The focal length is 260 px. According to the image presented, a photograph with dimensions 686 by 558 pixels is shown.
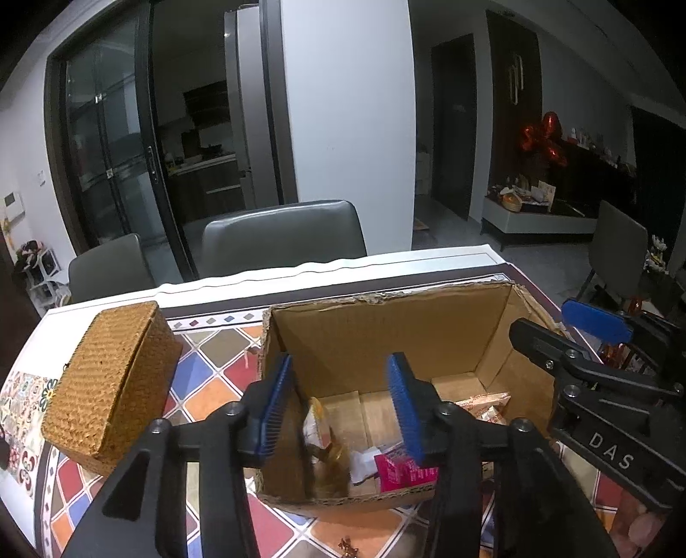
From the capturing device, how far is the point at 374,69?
0.86 meters

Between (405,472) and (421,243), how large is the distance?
1614 mm

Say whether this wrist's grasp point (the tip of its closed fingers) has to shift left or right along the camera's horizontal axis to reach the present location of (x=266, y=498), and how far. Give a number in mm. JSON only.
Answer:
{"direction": "left", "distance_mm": 34}

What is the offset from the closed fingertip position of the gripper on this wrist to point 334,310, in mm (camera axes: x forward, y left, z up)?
(78, 4, 20)

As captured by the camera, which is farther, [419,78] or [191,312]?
[419,78]

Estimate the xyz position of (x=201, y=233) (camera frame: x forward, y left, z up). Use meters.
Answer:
(2.603, 1.544, 0.649)

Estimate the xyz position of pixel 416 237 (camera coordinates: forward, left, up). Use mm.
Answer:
(1705, -519, 367)

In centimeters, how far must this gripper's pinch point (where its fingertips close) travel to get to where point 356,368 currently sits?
13.5

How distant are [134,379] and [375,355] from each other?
0.28m

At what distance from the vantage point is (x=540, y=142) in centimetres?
159.7

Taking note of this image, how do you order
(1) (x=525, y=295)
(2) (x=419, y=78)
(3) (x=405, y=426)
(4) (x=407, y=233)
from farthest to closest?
(2) (x=419, y=78), (4) (x=407, y=233), (1) (x=525, y=295), (3) (x=405, y=426)

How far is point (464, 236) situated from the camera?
2257mm

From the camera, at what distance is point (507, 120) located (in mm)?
1610

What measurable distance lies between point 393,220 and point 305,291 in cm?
99.6

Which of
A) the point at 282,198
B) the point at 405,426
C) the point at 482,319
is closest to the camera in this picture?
the point at 405,426

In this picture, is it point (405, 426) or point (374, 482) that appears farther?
point (374, 482)

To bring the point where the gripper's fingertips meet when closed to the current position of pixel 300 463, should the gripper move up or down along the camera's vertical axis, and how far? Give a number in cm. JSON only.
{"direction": "down", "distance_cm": 12.1}

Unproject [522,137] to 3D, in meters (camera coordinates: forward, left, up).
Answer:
(1.682, -1.674, 1.419)

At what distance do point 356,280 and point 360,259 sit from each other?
0.261 ft

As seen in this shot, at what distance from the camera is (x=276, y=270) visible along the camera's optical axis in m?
0.54

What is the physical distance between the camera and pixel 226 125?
264.1cm

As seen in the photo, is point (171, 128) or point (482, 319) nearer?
point (482, 319)

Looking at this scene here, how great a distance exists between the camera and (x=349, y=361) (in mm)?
250

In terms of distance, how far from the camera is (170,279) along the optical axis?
1453 mm

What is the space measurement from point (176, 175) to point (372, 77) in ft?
9.15

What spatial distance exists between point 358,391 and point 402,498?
6.96 inches

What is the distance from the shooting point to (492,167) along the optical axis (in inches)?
74.77
